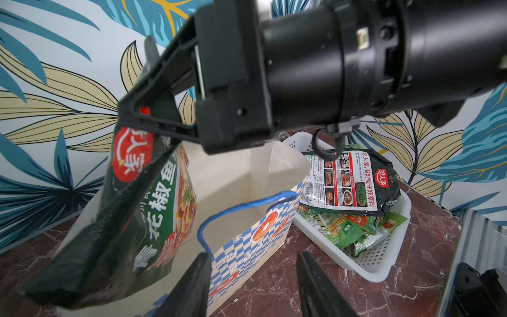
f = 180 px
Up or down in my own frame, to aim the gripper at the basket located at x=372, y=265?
down
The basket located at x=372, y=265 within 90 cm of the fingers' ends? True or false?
true
